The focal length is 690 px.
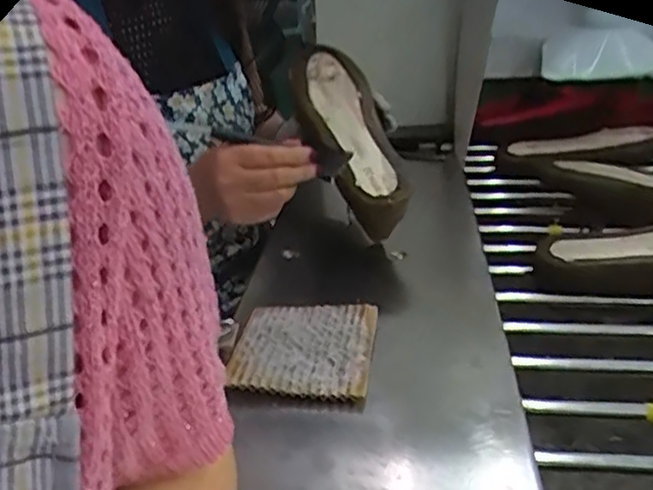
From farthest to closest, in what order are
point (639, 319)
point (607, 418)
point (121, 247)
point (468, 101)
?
point (468, 101), point (639, 319), point (607, 418), point (121, 247)

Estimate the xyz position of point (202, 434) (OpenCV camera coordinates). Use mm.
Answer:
(-58, 88, 320)

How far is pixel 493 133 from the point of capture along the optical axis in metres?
1.244

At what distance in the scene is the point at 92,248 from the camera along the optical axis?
0.213 metres

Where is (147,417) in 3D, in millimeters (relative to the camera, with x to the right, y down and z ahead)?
(-73, 70, 280)

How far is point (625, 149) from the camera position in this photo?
1.038 m

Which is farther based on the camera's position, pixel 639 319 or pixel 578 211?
pixel 578 211

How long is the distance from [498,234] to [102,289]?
2.414 feet

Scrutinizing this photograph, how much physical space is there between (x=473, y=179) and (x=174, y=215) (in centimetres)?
86.4

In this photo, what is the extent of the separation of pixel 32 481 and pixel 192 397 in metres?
0.094

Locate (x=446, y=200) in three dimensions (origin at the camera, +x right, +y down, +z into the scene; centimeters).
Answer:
(16.9, -6.3, 96.8)

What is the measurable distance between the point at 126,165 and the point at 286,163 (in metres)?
0.403

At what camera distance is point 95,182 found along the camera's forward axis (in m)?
0.209

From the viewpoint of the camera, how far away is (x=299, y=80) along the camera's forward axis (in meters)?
0.773

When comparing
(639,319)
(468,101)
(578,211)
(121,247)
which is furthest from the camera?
(468,101)

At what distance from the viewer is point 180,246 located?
0.851ft

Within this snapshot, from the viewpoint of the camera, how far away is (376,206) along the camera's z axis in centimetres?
69.4

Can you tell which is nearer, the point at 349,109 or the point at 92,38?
the point at 92,38

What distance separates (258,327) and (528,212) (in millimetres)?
488

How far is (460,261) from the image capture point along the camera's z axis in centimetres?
82.3

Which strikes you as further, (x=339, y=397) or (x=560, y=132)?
(x=560, y=132)

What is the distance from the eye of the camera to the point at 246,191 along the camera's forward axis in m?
0.597

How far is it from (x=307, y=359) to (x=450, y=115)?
637 mm
